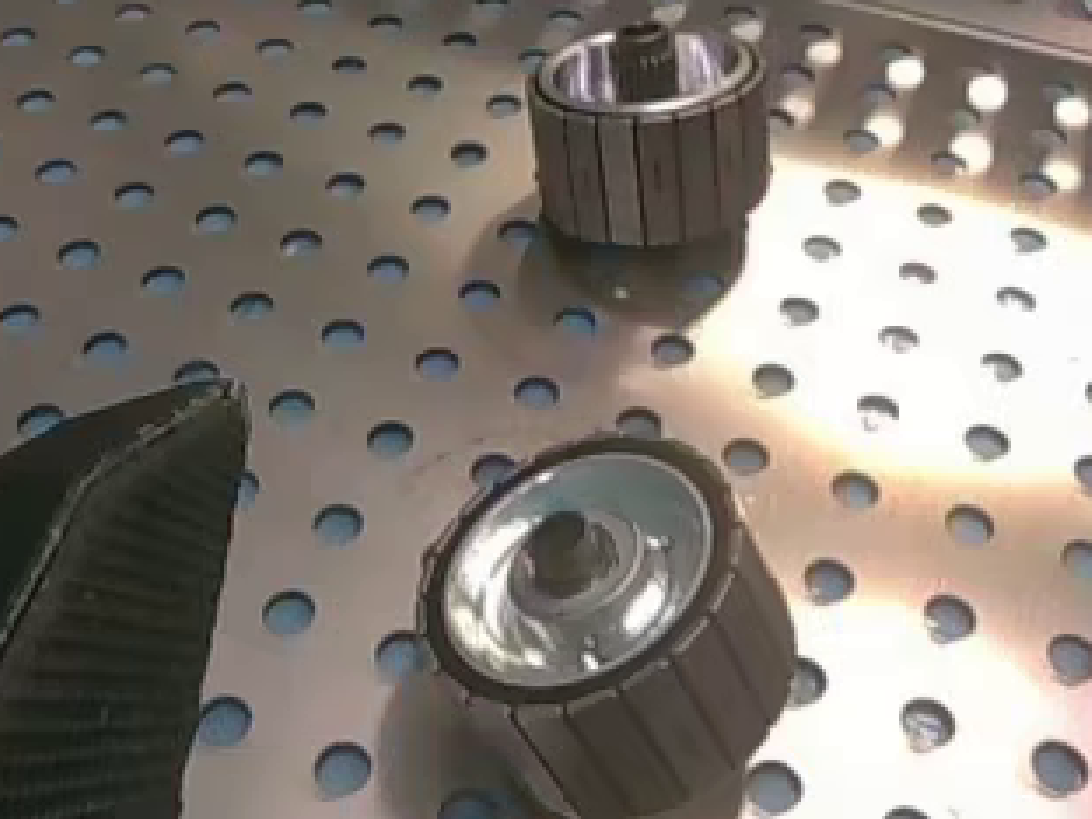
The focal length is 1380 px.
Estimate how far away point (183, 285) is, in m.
0.197
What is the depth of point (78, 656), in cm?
7.2
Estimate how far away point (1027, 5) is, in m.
0.240
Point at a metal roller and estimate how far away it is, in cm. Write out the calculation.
Location: (652, 155)
Edges: (536, 141), (766, 127)
Apparent size = sqrt((766 - 536)^2 + (141 - 127)^2) = 230 px
Real size ≈ 3.3 cm
Depth = focal length * real size / apparent size = 1380 * 3.3 / 230 = 19.8 cm
